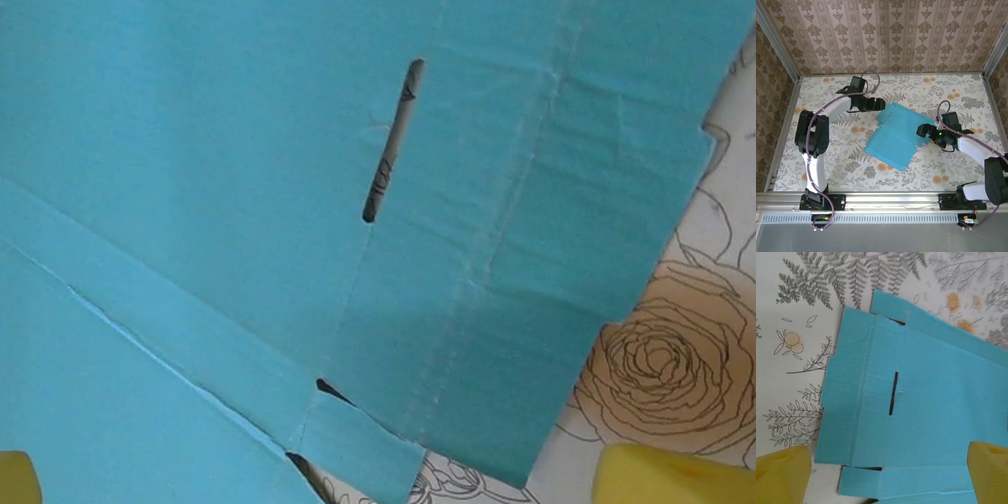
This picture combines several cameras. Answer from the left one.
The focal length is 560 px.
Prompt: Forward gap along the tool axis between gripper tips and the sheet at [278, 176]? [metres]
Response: About 0.086 m

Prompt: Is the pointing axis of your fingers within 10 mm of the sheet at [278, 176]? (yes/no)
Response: No

